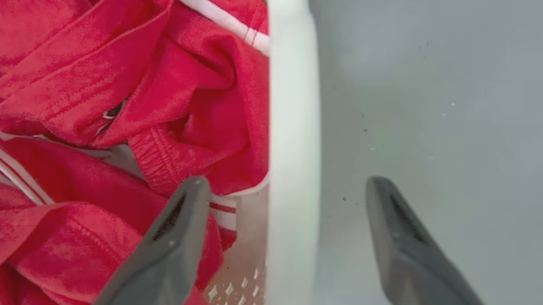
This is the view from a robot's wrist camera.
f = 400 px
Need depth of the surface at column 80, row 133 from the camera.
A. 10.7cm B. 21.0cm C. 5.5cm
B.
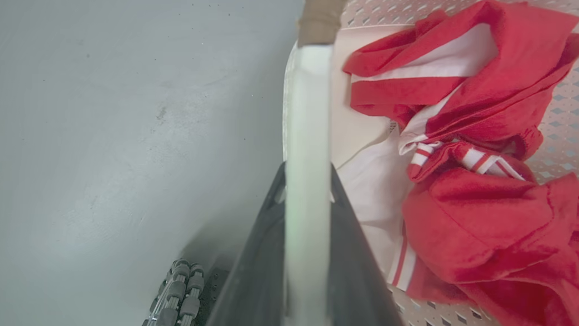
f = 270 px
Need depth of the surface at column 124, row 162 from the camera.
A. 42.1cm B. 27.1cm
A.
